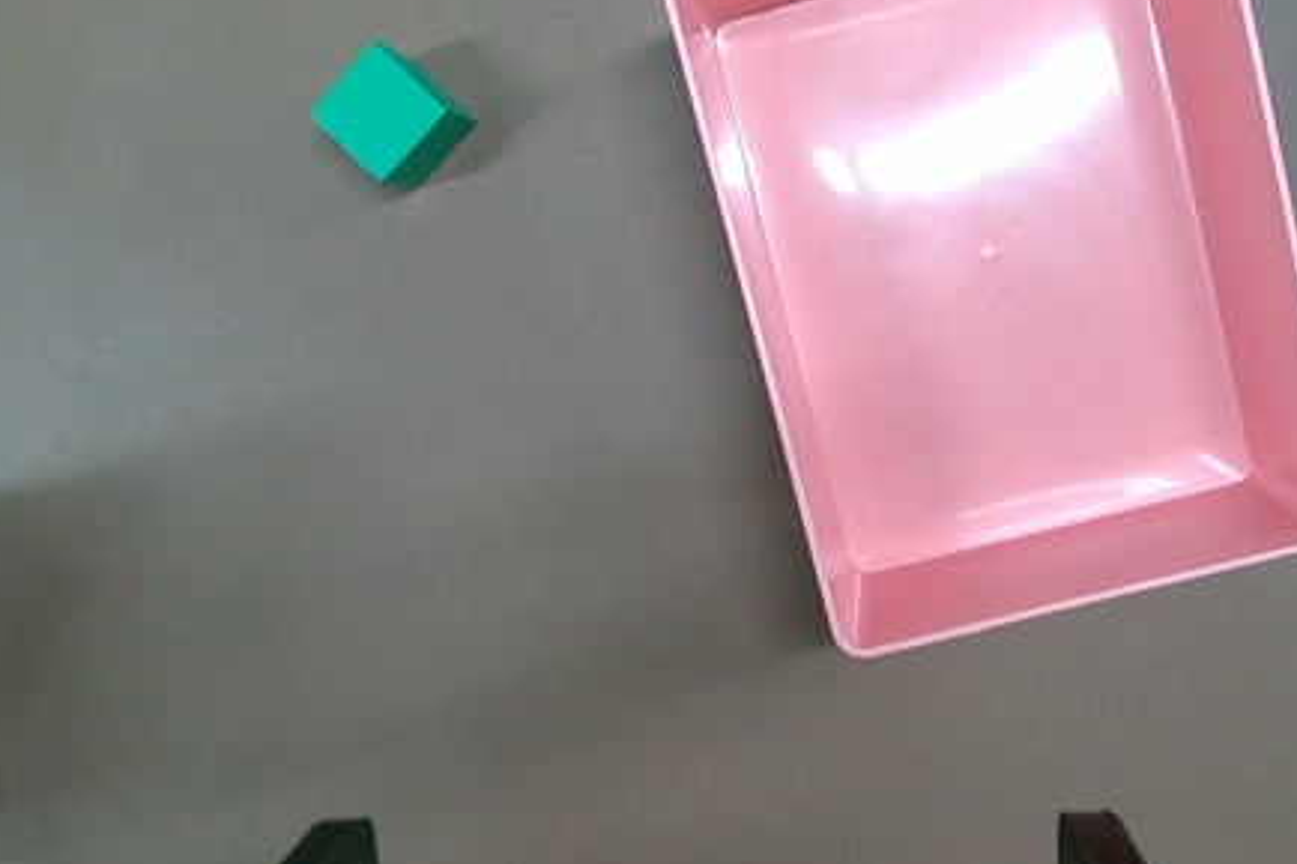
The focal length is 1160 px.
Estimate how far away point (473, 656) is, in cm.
63.8
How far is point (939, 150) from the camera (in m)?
0.590
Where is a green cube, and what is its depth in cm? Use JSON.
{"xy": [387, 109], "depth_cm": 55.5}
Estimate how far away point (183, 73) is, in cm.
59.9
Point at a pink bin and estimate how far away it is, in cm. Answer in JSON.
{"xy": [984, 115], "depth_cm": 58.6}
